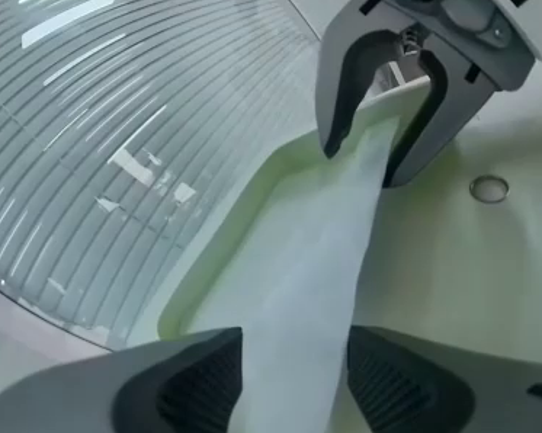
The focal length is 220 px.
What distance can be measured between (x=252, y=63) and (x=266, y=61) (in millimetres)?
58

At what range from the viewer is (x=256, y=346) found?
144mm

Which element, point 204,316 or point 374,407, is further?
point 204,316

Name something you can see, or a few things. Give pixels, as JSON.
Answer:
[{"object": "paper", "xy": [308, 288]}]

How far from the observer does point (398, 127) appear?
16.2cm

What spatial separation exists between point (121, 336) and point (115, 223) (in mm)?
135

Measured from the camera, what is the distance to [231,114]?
1.281 feet

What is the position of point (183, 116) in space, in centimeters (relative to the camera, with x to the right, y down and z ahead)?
(-13.7, -15.6, 32.3)

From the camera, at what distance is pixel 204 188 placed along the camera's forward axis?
33.5cm

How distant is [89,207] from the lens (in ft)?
0.730

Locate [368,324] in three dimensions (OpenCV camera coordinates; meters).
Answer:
(0.055, 0.062, 0.110)

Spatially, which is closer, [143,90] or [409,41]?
[409,41]

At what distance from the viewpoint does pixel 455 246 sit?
0.104 metres

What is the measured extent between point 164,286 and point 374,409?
0.680ft

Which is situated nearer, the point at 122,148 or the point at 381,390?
the point at 381,390

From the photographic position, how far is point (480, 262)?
0.290 ft

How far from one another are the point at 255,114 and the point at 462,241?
0.424m

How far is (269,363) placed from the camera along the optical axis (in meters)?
0.130
